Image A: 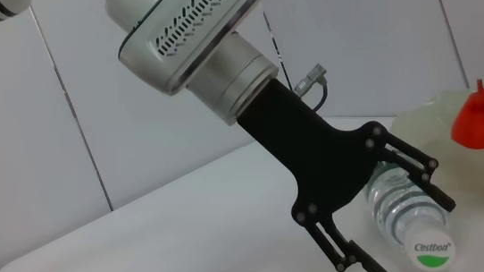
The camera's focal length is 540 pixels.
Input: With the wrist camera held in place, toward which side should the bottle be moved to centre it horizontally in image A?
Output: Left.
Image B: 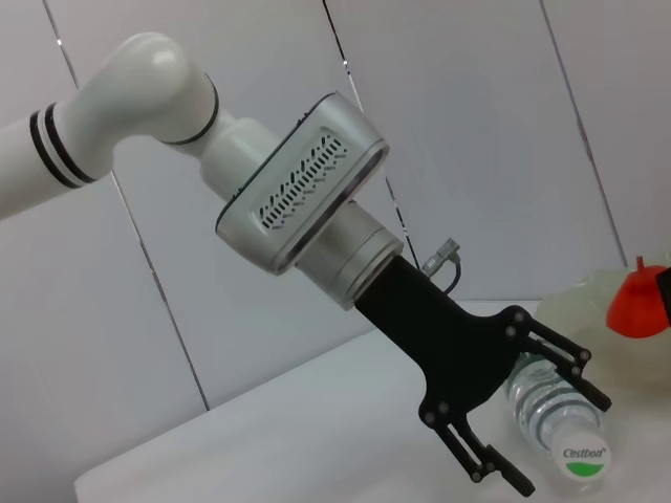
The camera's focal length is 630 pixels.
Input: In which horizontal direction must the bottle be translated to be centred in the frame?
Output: Left.
